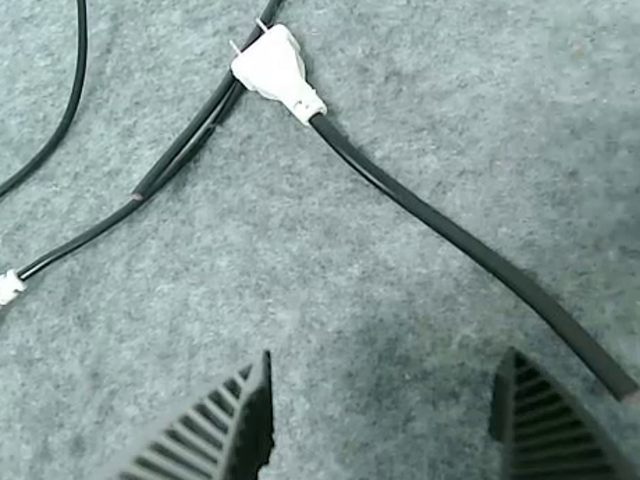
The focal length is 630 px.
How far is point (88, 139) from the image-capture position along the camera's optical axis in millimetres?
215

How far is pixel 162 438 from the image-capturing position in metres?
0.099

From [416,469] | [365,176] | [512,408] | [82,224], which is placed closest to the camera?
[512,408]

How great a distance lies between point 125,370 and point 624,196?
0.139 m

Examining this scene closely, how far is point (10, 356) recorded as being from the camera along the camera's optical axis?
0.188 m

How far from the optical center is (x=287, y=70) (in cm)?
18.7

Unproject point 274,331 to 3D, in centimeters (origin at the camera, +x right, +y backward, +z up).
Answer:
(-1.2, -16.8, -2.5)

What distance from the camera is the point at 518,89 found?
175 mm

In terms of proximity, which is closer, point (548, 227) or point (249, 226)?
point (548, 227)

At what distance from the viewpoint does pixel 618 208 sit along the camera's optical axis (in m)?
0.154

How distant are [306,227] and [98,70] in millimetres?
105

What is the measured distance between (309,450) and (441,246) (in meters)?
0.061

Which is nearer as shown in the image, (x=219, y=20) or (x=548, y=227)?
(x=548, y=227)

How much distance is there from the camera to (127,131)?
211 millimetres

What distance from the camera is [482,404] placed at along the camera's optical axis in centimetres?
14.5

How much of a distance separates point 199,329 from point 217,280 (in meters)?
0.015

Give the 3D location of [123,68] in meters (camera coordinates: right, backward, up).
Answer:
(-0.068, -0.223, 0.059)

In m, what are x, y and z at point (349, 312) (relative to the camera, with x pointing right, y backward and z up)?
(0.008, -0.164, -0.019)

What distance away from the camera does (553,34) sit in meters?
0.178

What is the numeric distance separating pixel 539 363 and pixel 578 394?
11mm

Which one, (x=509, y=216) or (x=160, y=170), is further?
(x=160, y=170)

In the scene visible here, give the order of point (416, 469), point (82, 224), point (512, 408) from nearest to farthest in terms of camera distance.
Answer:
point (512, 408), point (416, 469), point (82, 224)

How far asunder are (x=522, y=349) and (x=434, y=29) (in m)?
0.100
